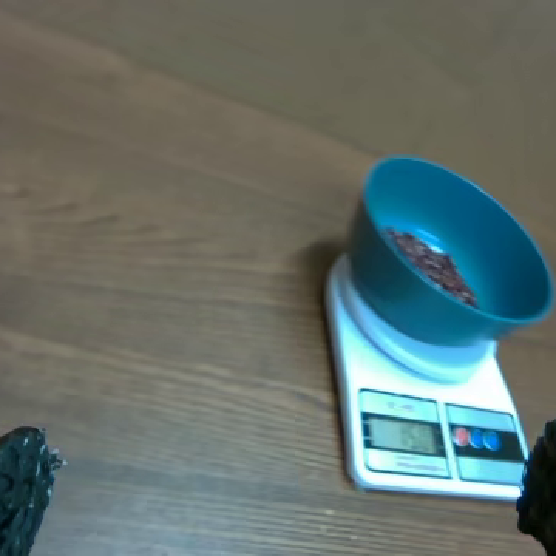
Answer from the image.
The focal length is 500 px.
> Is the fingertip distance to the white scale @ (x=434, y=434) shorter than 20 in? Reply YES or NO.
YES
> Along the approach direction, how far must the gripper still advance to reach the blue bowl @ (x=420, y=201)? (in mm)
360
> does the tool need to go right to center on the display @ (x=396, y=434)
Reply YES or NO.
YES
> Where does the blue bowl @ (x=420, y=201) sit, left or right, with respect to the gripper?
right
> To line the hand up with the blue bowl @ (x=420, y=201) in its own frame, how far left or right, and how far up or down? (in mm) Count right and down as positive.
110, 61
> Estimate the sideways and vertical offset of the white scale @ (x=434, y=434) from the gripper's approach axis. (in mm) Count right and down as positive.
96, 179
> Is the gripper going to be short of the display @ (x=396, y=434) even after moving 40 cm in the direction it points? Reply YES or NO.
NO
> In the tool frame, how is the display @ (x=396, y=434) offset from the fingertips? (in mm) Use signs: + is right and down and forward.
67, 169, 186
